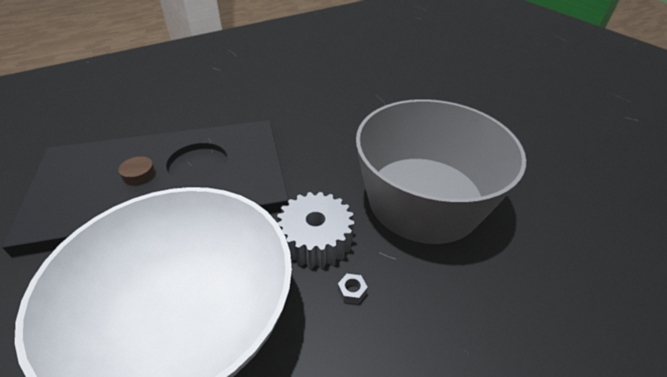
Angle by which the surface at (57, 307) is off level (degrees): 66 degrees
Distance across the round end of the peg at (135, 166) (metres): 0.025 m
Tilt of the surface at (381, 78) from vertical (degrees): 90 degrees
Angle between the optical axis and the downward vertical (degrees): 46 degrees
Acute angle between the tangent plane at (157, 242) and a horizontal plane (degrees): 50 degrees
